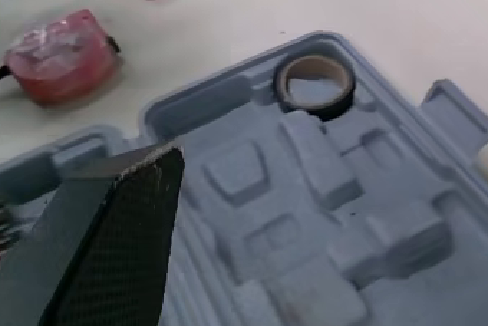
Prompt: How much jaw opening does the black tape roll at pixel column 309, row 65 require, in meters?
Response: 0.044

